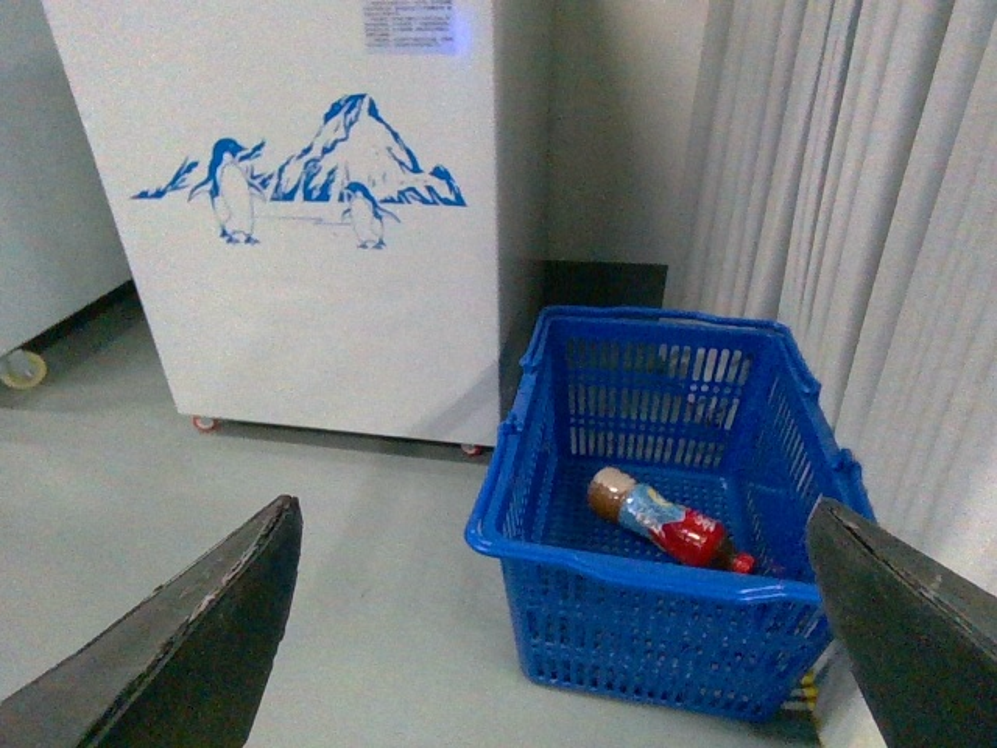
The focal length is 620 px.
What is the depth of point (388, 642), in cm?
70.5
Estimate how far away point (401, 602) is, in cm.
73.9
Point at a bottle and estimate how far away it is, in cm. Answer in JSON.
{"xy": [694, 538], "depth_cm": 69.6}
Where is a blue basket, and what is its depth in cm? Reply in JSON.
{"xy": [697, 404], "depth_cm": 82.4}
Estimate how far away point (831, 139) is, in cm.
58.6
